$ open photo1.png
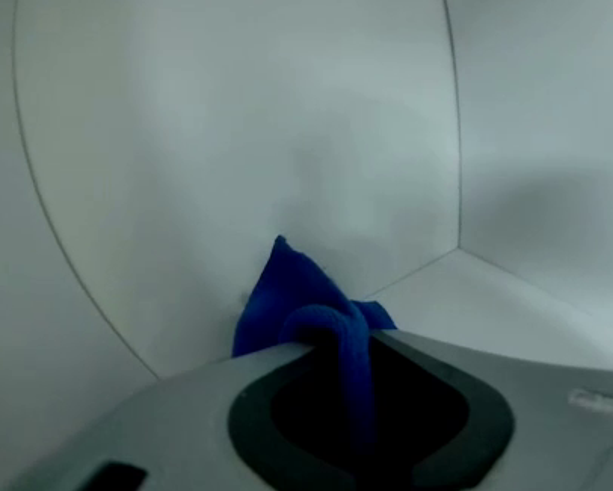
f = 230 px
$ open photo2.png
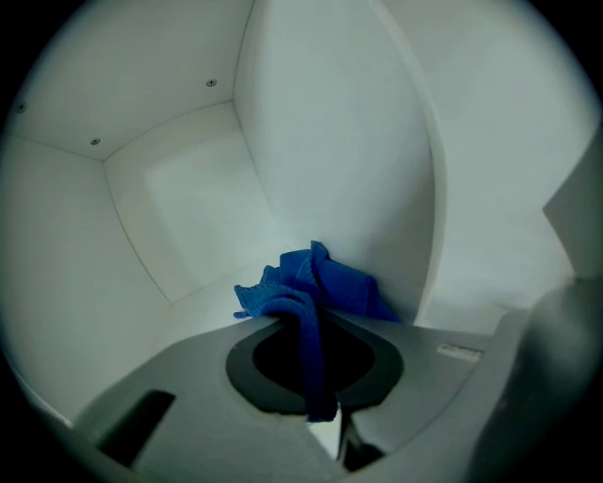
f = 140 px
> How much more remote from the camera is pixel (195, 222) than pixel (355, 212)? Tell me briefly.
Pixel (195, 222) is 10.3 cm farther back.
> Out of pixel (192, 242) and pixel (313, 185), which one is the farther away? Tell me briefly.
Pixel (192, 242), by depth.
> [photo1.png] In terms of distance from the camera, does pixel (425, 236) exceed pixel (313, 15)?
yes
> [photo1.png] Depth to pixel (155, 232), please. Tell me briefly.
11.1 cm from the camera.
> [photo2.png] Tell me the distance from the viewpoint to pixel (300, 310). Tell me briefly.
It's roughly 9.0 cm from the lens.
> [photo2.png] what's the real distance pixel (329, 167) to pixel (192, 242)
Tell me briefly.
Around 23.8 cm.
